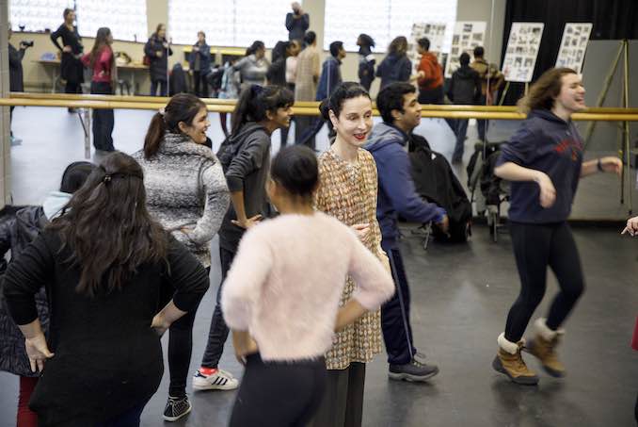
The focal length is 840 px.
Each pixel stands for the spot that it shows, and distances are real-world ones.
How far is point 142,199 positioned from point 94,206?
144mm

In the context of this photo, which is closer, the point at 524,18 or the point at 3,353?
the point at 3,353

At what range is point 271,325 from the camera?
84.0 inches

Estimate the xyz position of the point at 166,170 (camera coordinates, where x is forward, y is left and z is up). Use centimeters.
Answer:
(341, 62, 18)

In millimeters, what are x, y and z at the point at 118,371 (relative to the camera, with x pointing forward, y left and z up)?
(2365, 569, -448)

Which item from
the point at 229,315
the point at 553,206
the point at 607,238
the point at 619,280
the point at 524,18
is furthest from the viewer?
the point at 524,18

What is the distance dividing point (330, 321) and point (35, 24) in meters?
6.86

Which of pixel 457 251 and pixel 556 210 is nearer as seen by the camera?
pixel 556 210

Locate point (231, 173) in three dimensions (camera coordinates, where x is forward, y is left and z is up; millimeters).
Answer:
(3877, 408, 183)

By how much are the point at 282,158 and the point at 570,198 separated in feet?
7.05

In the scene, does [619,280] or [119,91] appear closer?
[619,280]

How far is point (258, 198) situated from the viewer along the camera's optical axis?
408 cm

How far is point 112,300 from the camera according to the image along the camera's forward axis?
7.72 feet

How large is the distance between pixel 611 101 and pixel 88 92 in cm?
515

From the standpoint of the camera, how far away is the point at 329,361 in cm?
287

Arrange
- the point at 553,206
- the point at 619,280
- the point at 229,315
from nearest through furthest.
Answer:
the point at 229,315
the point at 553,206
the point at 619,280

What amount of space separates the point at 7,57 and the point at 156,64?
1588mm

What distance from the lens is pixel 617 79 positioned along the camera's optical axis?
8258 millimetres

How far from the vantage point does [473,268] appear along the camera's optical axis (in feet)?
21.0

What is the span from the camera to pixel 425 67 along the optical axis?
9.18 metres

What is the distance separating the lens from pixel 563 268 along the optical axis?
398cm

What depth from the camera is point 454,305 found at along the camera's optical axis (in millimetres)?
5488

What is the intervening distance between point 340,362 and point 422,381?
1.48 metres
